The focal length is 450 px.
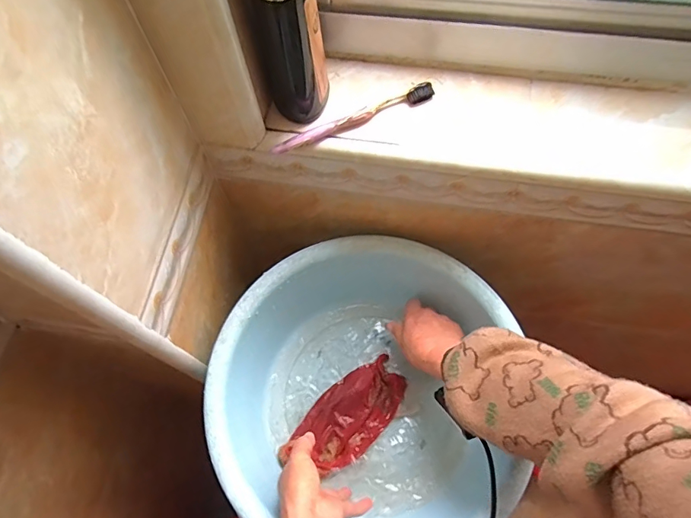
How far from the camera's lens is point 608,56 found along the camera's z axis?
0.488 meters

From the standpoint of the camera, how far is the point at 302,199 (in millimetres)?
577

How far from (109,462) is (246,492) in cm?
33.7

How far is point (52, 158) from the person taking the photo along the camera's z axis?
29.3 cm

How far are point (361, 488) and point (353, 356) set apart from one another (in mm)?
171

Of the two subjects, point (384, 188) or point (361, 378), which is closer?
point (384, 188)

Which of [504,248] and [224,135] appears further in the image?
[504,248]

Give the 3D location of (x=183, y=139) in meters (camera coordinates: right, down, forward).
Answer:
(-0.167, -0.124, 0.467)

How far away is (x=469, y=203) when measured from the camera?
1.698 ft

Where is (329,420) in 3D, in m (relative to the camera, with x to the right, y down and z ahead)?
(-0.021, 0.220, 0.617)

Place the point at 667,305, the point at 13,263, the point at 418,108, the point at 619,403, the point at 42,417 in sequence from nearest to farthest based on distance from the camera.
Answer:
the point at 13,263
the point at 619,403
the point at 418,108
the point at 42,417
the point at 667,305

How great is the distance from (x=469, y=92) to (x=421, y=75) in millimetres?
55

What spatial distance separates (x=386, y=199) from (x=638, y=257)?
33.5 cm

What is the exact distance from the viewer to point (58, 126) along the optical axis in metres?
0.295

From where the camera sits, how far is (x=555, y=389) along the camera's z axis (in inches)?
14.40

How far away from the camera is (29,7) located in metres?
0.262

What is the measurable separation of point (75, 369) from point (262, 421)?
250 mm

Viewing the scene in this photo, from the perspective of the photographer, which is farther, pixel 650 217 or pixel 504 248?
pixel 504 248

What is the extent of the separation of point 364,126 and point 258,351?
13.32 inches

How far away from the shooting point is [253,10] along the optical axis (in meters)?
0.395

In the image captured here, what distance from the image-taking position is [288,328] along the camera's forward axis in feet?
2.086

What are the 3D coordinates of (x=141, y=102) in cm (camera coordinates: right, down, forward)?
(-17.4, -13.3, 38.5)

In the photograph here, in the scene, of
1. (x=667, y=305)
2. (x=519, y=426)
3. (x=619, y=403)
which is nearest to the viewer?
(x=619, y=403)
